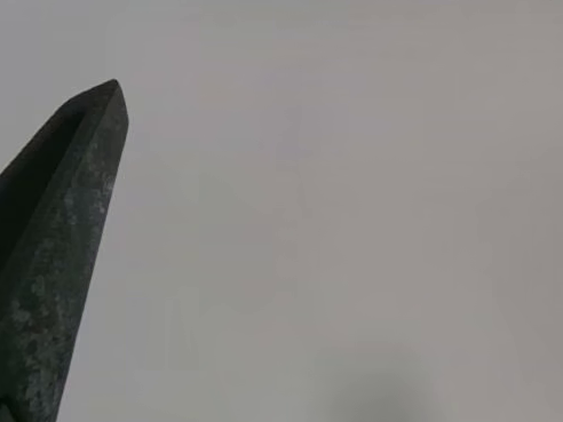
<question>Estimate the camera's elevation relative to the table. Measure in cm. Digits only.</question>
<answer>19</answer>
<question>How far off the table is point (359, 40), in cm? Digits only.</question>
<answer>0</answer>
